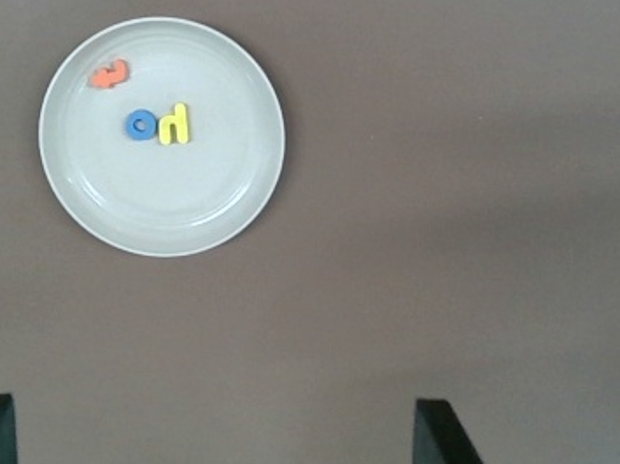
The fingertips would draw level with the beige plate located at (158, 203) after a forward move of 42 cm.
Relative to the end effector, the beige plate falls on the left.
